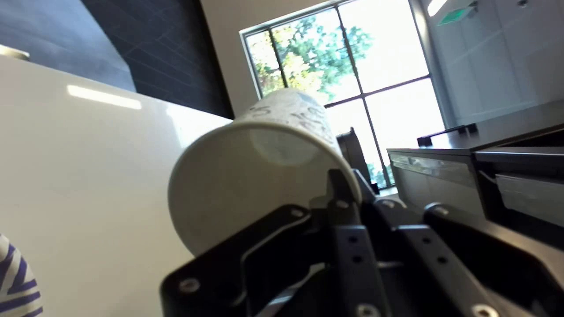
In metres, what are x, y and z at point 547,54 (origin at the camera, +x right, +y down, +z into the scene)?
(1.749, -0.705, 2.158)

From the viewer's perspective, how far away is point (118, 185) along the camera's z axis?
382mm

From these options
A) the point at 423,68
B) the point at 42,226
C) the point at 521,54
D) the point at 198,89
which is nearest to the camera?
the point at 42,226

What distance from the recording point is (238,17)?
14.349 feet

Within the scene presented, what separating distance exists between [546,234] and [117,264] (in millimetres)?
773

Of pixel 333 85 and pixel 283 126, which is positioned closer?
pixel 283 126

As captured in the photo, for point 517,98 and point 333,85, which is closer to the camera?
point 517,98

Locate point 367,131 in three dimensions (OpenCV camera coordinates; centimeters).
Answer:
(110.0, -37.1, 427.7)

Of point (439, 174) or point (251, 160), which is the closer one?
point (251, 160)

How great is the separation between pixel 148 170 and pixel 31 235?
0.653 ft

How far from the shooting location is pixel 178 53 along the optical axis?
3.405m

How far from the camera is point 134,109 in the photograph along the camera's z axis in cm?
46.4

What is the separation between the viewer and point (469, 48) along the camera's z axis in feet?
10.089

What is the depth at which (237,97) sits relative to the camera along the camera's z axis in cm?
450.2

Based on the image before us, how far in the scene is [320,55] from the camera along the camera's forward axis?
14.183 feet

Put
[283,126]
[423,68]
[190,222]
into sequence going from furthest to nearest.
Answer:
[423,68], [190,222], [283,126]

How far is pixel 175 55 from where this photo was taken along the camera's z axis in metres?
3.310

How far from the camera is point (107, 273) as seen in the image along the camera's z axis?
1.075 ft

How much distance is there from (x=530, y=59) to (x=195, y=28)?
12.022 feet

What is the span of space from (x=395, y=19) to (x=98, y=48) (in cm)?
342.0

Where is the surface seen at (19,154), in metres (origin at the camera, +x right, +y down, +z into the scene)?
(-0.221, -0.005, 0.270)

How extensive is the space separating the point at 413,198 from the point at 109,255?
64.22 inches

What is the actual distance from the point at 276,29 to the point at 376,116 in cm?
179.6
